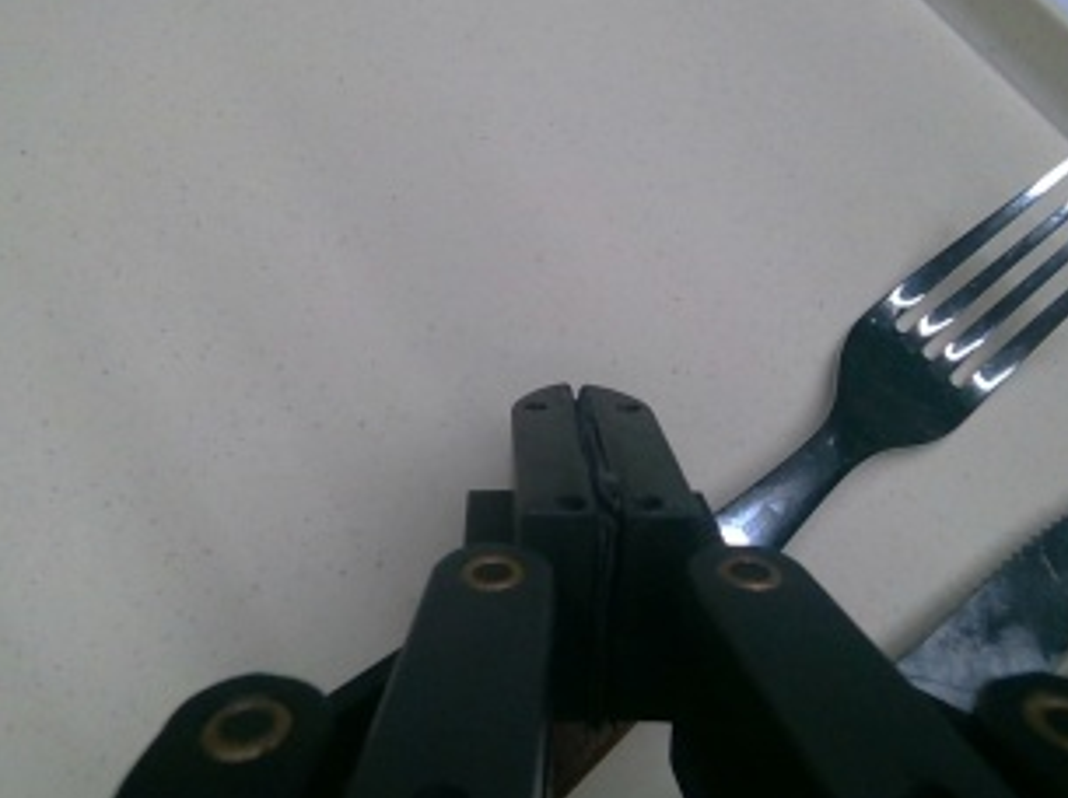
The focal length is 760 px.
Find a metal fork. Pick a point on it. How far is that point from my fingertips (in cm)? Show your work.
Where the fingertips would meet: pixel (570, 446), depth ~ 11.2 cm
Metal fork: pixel (901, 407), depth ~ 12.7 cm
Forward = object depth - fingertip depth = 12.7 - 11.2 = 1.5 cm
Right of the fingertips ~ 5.7 cm
Down from the fingertips ~ -0.6 cm
Distance = sqrt(forward**2 + right**2 + down**2) = sqrt(1.5**2 + 5.7**2 + (-0.6)**2) = 5.9 cm
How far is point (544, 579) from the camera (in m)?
0.067
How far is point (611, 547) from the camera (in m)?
0.075
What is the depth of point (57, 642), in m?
0.095
